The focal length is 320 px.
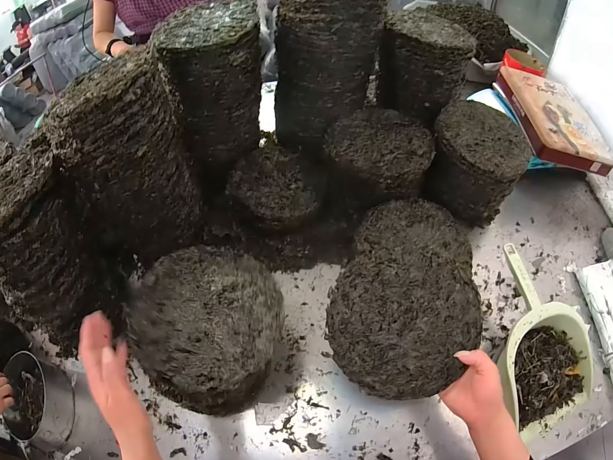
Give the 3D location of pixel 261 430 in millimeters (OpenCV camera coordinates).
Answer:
(-77, 314, 430)

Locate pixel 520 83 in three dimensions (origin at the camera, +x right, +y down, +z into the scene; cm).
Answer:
(63.2, -45.9, 73.2)

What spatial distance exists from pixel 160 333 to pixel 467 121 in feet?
2.126

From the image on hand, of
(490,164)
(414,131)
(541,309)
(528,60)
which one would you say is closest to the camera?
(541,309)

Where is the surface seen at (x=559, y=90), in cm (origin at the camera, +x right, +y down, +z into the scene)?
(82.0, -48.8, 73.4)

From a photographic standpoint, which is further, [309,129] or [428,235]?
[309,129]

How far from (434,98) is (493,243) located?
0.341 m

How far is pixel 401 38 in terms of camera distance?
50.0 cm

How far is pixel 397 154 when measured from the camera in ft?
1.752

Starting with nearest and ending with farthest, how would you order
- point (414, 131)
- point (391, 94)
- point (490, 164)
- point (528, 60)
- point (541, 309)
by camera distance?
1. point (541, 309)
2. point (490, 164)
3. point (414, 131)
4. point (391, 94)
5. point (528, 60)

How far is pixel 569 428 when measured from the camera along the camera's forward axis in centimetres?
36.1

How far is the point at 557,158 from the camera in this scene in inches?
23.63

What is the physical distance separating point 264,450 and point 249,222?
1.407 ft

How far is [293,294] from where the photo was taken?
57.3 centimetres

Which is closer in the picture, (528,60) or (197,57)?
(197,57)

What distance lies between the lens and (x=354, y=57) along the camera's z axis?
524 millimetres

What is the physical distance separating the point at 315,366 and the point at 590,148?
868mm

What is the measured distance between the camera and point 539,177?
743mm

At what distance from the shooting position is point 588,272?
0.530 m

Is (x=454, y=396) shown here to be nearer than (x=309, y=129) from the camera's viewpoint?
Yes

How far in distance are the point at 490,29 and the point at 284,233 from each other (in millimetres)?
1178

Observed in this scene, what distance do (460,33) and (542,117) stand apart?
32.1 cm

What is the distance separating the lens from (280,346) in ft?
1.690
